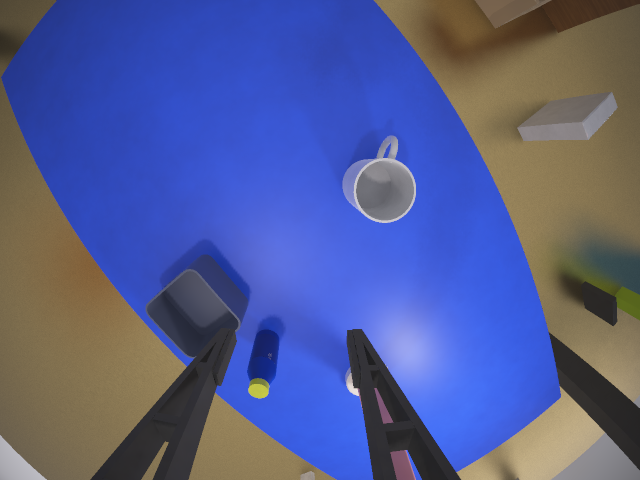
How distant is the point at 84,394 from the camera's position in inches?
52.31

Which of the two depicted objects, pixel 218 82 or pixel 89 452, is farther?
pixel 89 452

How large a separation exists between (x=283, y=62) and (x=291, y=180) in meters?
0.19

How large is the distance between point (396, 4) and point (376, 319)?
119.9 cm

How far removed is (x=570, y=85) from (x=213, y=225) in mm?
1772

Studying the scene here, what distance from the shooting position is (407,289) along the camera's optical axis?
20.43 inches

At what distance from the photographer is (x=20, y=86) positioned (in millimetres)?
362

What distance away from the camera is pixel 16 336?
1.21 meters

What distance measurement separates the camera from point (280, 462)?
1.50 metres

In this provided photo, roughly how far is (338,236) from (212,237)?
209mm

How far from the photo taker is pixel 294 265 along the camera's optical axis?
1.627 feet

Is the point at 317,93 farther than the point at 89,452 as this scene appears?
No

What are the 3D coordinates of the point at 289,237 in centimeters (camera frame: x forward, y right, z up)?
(48.4, -4.9, 0.4)

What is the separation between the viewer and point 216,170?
1.476 feet

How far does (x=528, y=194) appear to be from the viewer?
3.816ft

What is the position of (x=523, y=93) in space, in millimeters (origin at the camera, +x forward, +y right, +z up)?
(1043, 937, 675)

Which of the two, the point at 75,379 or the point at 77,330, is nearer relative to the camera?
the point at 77,330
